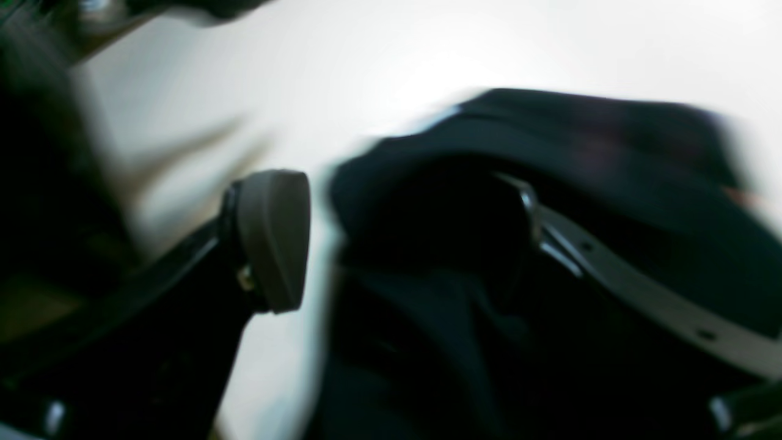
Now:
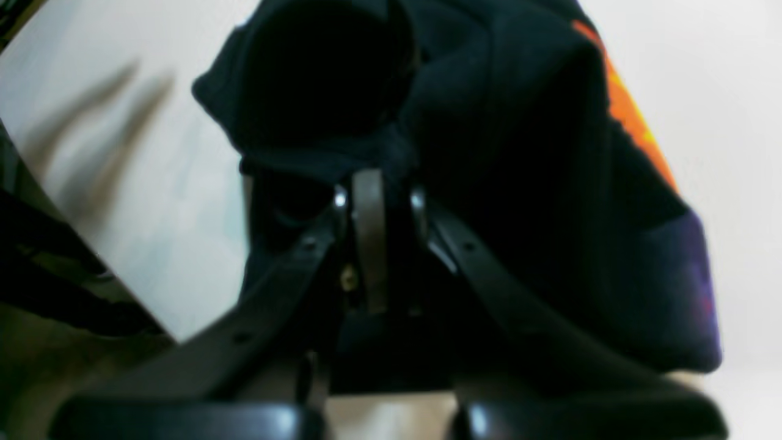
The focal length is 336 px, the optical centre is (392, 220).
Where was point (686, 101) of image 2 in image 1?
out of view
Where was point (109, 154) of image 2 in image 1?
[200, 199]
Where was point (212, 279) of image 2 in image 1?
[278, 363]
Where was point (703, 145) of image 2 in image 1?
out of view
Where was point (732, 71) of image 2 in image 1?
out of view
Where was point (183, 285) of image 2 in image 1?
[248, 362]
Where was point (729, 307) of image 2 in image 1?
out of view
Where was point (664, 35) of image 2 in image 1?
out of view
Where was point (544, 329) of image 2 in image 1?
on the gripper
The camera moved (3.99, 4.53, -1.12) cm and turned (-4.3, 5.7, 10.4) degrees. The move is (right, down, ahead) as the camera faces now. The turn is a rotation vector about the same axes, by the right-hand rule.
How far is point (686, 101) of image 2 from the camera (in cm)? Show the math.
Same point in image 1: out of view, so can't triangulate
Depth by eye ~ 20.5 cm
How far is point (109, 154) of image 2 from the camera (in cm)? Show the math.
Same point in image 1: (200, 199)
Lens distortion: small
Corrected for the turn = (200, 199) rotated by (4.3, -5.7, -10.4) degrees = (149, 212)
Disparity in y = 212 - 154 = 58 px
Pixels from centre = 212 - 220 = -8 px
Depth = (focal length * move down - pixels from centre * move ahead) / disparity = (336 * 4.53 - (-8) * (-1.12)) / 58 = (1522.08 - 8.96) / 58 = 1513.12 / 58 = 26.1 cm
